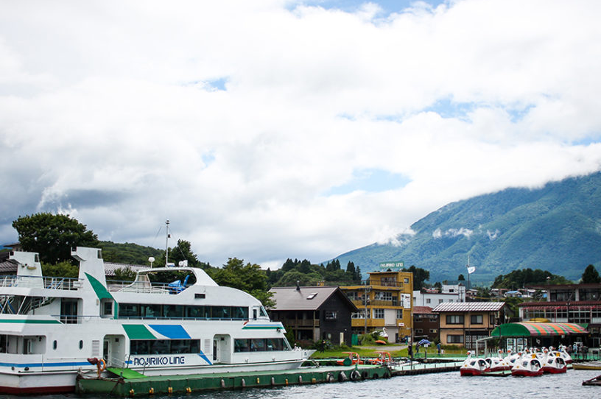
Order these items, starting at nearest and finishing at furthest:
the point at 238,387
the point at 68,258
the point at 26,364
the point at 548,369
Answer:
1. the point at 26,364
2. the point at 238,387
3. the point at 548,369
4. the point at 68,258

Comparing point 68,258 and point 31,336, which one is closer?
point 31,336

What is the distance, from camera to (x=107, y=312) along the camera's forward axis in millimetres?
38018

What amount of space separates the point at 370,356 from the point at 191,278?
79.7ft

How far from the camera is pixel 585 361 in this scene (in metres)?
66.0

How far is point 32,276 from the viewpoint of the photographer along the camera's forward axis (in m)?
36.3

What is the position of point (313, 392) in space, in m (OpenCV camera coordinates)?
(0.81, 12.18, 41.02)

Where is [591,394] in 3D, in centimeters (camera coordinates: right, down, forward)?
(1830, 1230, 4080)

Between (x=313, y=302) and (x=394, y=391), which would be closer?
(x=394, y=391)

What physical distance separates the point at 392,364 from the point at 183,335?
23571 millimetres

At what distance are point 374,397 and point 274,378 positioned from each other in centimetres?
716

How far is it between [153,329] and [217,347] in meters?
5.84

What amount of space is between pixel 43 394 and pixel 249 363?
48.4 feet

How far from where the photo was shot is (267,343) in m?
46.3

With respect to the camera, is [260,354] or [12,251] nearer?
[12,251]

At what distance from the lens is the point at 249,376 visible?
40.8 meters

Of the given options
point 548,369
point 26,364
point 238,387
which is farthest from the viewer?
point 548,369

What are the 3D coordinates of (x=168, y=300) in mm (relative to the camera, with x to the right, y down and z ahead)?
(-8256, 6338, 40681)

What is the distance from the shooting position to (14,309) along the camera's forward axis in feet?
117

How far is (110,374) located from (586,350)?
190 feet

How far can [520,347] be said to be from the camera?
75.6 meters

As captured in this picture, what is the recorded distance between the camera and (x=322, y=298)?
75.1 meters

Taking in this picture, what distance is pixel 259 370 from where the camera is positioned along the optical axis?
44654 millimetres
